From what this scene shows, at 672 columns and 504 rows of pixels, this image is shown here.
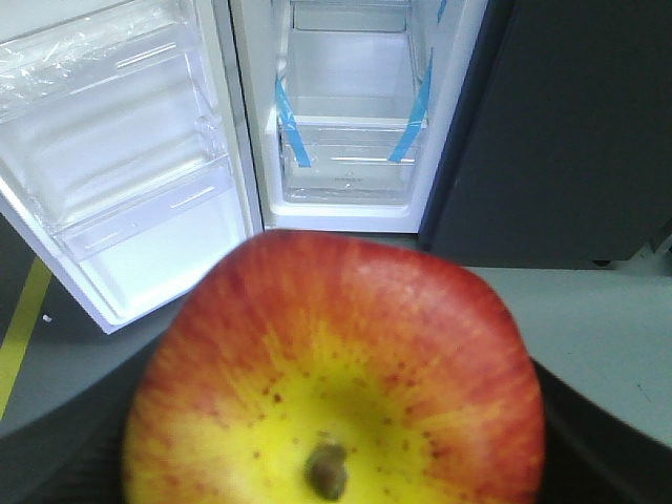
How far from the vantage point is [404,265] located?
90 millimetres

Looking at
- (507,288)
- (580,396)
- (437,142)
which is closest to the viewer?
(580,396)

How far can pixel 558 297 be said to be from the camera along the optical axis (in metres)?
1.209

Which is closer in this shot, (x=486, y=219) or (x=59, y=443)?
(x=59, y=443)

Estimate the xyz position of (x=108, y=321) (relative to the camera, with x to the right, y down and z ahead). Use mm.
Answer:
(-447, 171, 1030)

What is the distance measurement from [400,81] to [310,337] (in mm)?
1246

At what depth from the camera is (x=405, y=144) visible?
1.055m

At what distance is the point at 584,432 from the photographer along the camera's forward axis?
0.080 meters

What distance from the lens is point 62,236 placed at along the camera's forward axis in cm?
77.1

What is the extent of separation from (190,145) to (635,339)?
102.6cm

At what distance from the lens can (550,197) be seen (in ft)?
3.314

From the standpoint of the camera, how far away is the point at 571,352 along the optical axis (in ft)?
3.729

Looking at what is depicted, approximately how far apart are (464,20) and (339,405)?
0.819m

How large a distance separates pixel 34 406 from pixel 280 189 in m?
0.668

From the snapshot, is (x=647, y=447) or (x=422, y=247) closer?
(x=647, y=447)

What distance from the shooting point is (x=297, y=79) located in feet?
4.183

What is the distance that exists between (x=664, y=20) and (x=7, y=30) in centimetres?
79.5

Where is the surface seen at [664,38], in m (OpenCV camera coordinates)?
(0.449, -0.270, 0.709)

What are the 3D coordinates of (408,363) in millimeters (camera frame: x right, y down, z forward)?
(12, 21, 83)

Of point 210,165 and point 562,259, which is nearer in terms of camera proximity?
point 210,165

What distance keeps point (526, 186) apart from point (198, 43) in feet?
2.106

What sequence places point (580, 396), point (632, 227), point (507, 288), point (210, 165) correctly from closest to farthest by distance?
1. point (580, 396)
2. point (210, 165)
3. point (632, 227)
4. point (507, 288)

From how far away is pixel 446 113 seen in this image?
950mm
